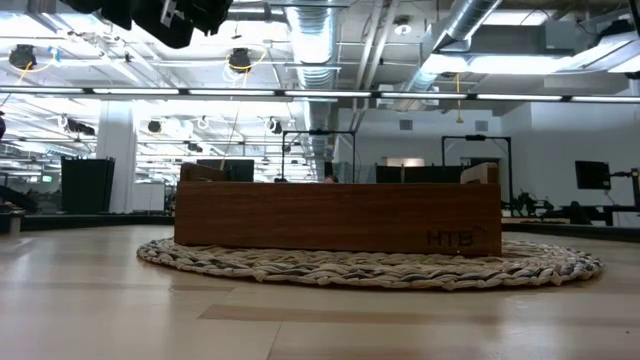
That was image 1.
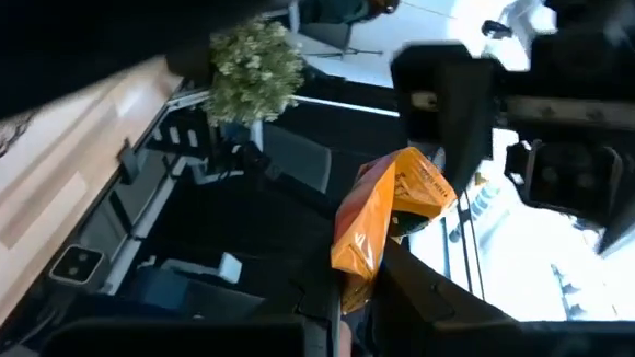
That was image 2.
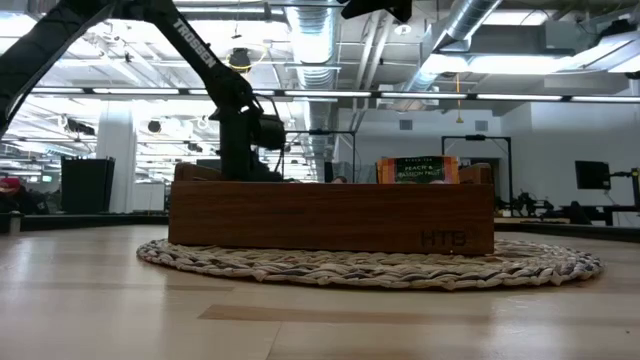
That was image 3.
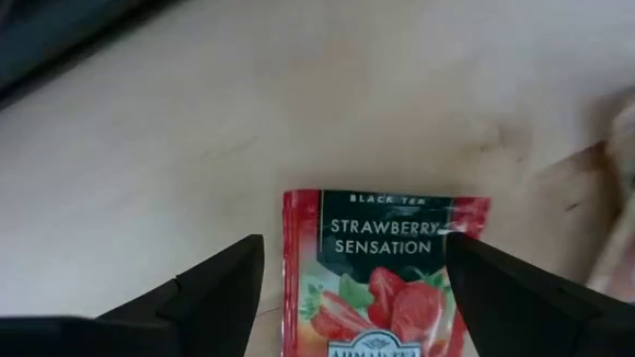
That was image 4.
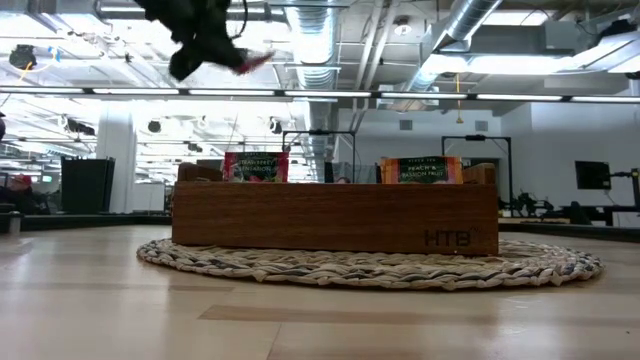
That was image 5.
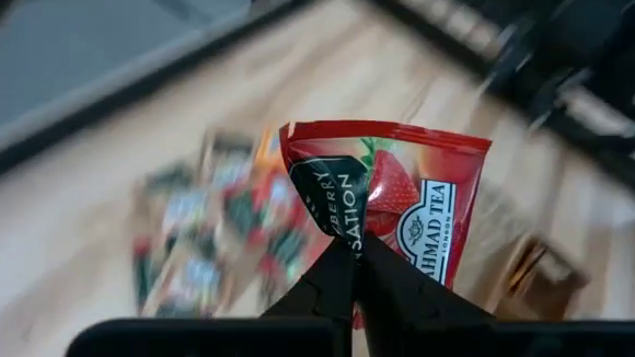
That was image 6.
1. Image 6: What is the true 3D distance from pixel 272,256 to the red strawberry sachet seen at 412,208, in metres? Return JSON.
{"value_m": 0.25}
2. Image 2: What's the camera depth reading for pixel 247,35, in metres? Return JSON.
{"value_m": 0.54}
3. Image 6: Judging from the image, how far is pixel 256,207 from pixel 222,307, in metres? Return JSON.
{"value_m": 0.10}
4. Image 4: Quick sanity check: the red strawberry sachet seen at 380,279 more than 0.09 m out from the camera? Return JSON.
{"value": true}
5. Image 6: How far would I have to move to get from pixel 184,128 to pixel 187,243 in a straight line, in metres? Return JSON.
{"value_m": 0.14}
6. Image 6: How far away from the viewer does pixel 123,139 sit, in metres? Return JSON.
{"value_m": 0.37}
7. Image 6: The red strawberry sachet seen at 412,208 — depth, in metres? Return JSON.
{"value_m": 0.11}
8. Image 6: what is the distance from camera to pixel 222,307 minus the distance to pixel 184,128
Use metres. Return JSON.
{"value_m": -0.09}
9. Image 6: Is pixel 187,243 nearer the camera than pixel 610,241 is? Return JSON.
{"value": true}
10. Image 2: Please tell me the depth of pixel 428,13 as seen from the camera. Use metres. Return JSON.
{"value_m": 3.71}
